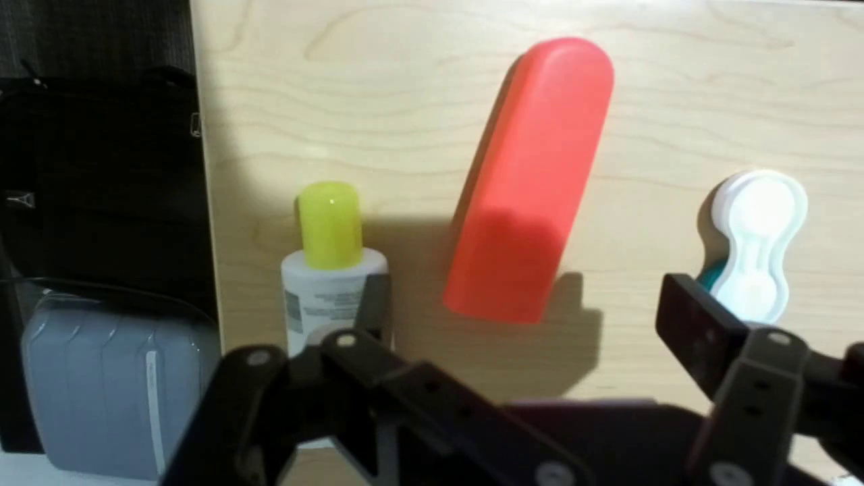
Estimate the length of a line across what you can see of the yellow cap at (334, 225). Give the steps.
Actual size ≈ 2.2 cm
Opposite edges: (300, 229), (361, 222)
Size in pixels = √((361 − 300)² + (229 − 222)²) = 61 px
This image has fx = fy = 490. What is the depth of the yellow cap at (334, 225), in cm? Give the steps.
Distance from the camera = focal length × actual size ÷ size in pixels = 490 × 2.2 ÷ 61 = 17.7 cm
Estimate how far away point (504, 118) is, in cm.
17.9
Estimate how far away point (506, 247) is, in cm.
18.5
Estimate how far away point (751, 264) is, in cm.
19.6
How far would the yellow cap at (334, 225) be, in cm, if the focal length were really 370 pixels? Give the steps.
Distance from the camera = focal length × actual size ÷ size in pixels = 370 × 2.2 ÷ 61 = 13.3 cm
